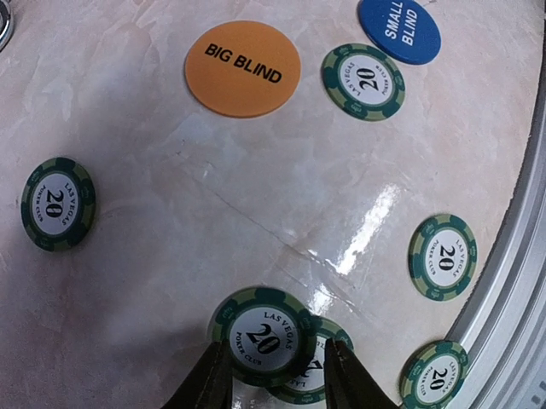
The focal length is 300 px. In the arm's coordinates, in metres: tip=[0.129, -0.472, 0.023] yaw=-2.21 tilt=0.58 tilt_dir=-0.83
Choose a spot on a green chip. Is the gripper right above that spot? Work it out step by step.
Green chip: at (264, 339)
Spot straight below the gripper: (273, 341)
Offset right in the image ~ -0.004 m
Offset up in the image ~ 0.001 m
Image right, in the arm's axes = (cos(yaw), sin(yaw)) = (cos(-2.21), sin(-2.21)) = (-0.597, -0.803)
Image up, in the arm's axes = (-sin(yaw), cos(yaw)) = (0.803, -0.597)
Move = offset right * image right + offset up * image up = -0.004 * (-0.597, -0.803) + 0.001 * (0.803, -0.597) = (0.003, 0.003) m
New position = tip + move = (0.129, -0.472) + (0.003, 0.003) = (0.132, -0.469) m
Length of the move = sqrt(0.003**2 + 0.003**2) = 0.004 m
Lined up (within 0.02 m)? 0.004 < 0.02, so yes
